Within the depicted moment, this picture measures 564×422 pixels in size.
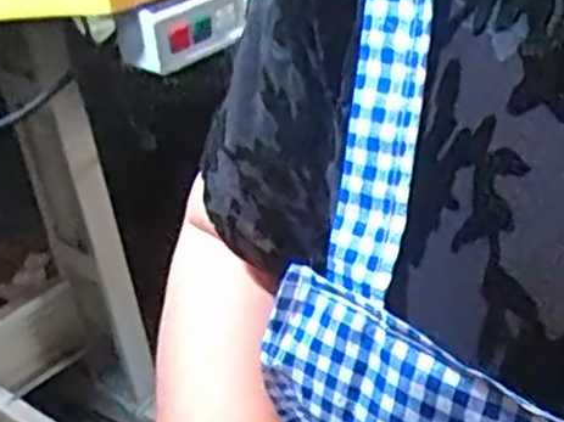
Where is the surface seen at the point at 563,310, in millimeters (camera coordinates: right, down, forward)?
(72, 26, 209)

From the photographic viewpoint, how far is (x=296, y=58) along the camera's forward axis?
308 millimetres

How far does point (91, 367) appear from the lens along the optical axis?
1198 mm

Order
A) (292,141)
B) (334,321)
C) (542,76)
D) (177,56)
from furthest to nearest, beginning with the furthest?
(177,56)
(292,141)
(334,321)
(542,76)

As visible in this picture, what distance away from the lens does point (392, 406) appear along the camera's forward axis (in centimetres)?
24.7

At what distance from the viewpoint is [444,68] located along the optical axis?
0.787ft

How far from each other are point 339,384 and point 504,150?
93 mm

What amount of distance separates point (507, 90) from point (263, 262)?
18.4 centimetres

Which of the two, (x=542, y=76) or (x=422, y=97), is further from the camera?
(x=422, y=97)

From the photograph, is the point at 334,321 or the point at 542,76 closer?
the point at 542,76

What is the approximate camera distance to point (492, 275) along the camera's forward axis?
0.225 m

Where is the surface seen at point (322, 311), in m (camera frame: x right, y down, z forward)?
(0.013, 0.033, 0.269)

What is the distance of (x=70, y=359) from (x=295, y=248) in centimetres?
89.1

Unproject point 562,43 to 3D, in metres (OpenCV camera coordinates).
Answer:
(0.070, -0.042, 0.206)

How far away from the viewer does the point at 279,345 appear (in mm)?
281

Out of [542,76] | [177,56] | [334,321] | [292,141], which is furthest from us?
[177,56]

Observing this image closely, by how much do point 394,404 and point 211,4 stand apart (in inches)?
18.89

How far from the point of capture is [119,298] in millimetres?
1091

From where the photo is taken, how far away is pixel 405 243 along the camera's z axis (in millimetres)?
249

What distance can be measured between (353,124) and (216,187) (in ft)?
0.459

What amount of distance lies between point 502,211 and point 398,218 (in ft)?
0.123

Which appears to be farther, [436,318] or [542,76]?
[436,318]

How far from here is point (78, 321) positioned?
118.9cm
